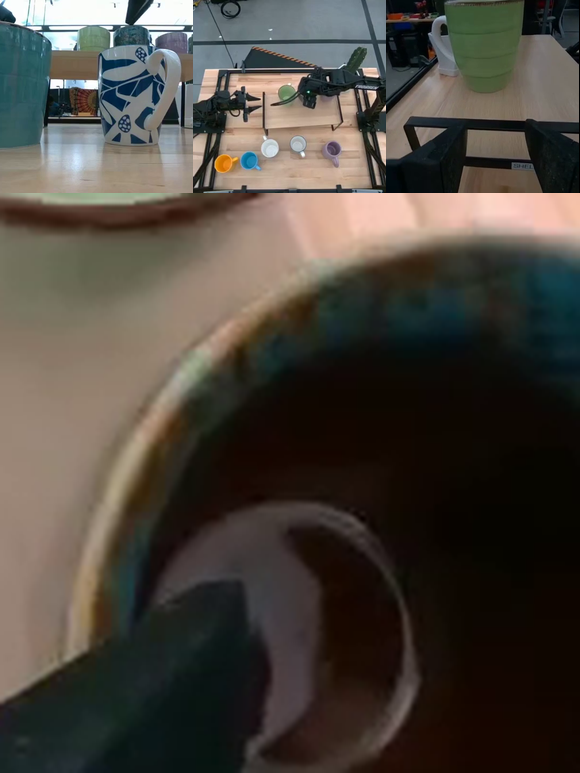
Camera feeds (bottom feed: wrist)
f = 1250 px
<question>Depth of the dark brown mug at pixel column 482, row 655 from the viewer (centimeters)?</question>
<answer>22.6 centimeters</answer>
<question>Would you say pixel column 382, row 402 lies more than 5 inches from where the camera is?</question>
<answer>Yes</answer>
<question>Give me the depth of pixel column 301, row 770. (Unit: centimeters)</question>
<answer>24.3 centimeters</answer>
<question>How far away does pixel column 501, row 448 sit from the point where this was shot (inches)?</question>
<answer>7.4 inches</answer>
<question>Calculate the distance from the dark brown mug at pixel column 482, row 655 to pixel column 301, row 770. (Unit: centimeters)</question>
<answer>4.3 centimeters</answer>
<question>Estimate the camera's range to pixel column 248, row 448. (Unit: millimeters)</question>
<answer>202 millimeters</answer>
